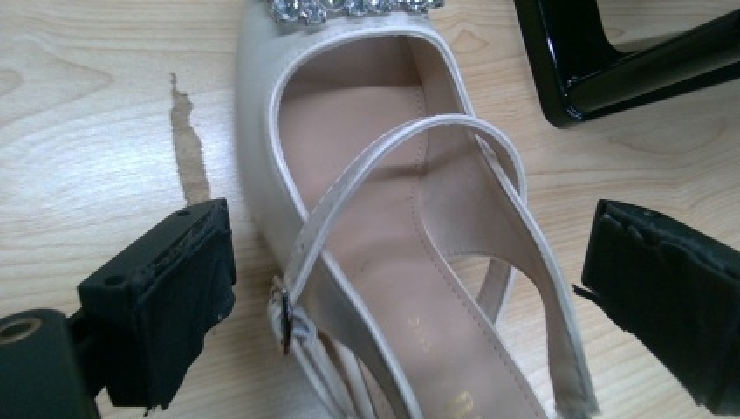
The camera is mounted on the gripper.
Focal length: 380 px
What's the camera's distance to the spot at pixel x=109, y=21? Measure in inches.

About 5.1 inches from the camera.

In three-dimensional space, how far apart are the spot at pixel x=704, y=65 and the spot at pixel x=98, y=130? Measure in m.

About 0.210 metres.

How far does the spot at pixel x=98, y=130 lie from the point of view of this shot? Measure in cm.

It's roughly 12.8 centimetres from the lens.

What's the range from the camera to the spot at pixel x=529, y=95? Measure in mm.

Estimated at 185 millimetres.

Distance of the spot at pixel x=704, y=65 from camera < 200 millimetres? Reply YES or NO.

YES

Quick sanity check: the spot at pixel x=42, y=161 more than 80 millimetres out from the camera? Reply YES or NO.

YES

